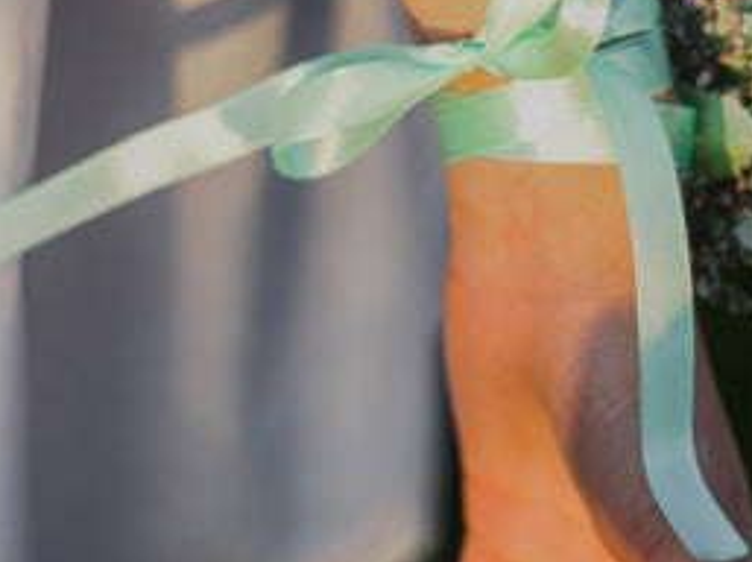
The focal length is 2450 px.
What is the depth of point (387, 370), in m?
0.86
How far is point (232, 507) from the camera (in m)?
0.84
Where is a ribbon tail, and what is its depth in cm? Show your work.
Pixel: (662, 320)
Edge pixels: (610, 62), (697, 560)
Apparent size = sqrt((697 - 610)^2 + (560 - 62)^2) = 506 px
Actual size ≈ 13.0 cm
Depth = focal length * actual size / apparent size = 2450 * 13.0 / 506 = 62.9 cm
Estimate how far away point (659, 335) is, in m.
0.63
